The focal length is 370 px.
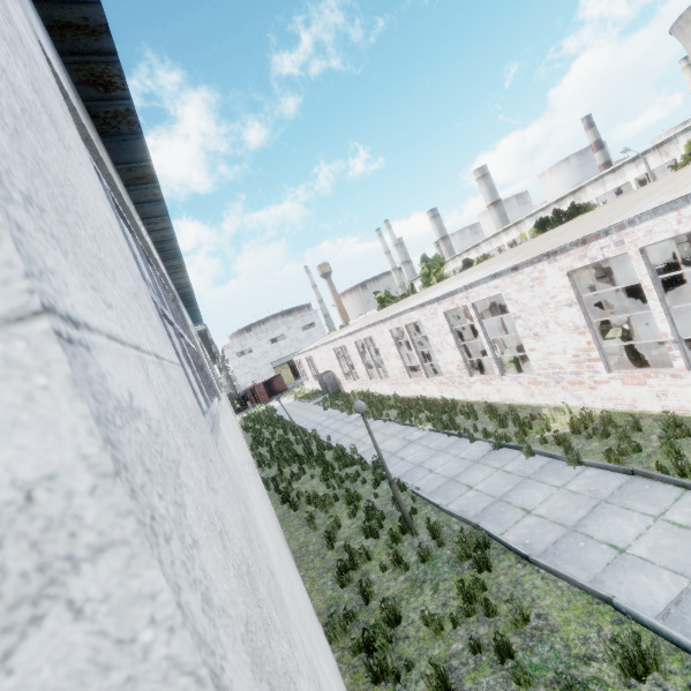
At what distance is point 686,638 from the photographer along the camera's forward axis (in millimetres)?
4428

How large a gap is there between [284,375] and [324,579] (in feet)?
198

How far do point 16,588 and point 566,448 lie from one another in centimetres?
1085

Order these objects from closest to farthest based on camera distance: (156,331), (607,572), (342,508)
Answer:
(156,331), (607,572), (342,508)

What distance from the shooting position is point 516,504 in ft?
27.6

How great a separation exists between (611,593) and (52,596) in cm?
744

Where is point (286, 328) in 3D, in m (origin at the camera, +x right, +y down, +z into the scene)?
(-10.95, -3.29, 69.82)

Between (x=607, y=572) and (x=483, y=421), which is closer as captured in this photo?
(x=607, y=572)

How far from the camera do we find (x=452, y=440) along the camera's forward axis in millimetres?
13467

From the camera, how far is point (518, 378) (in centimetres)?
1371

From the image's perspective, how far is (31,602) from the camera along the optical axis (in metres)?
0.38

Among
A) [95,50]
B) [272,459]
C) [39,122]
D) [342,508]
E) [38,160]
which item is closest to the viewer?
[38,160]

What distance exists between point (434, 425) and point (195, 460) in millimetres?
15051

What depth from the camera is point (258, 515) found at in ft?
8.87

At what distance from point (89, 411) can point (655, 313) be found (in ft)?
37.3

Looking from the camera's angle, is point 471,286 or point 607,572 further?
point 471,286

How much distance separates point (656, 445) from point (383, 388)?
18266mm

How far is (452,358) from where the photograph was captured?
17001 mm

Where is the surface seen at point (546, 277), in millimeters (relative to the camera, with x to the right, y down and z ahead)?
(6081, -2058, 10963)

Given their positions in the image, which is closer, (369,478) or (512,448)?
(512,448)

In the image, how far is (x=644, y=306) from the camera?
1958 cm

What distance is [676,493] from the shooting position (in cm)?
676

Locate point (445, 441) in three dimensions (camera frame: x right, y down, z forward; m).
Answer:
(3.74, 3.54, 13.63)
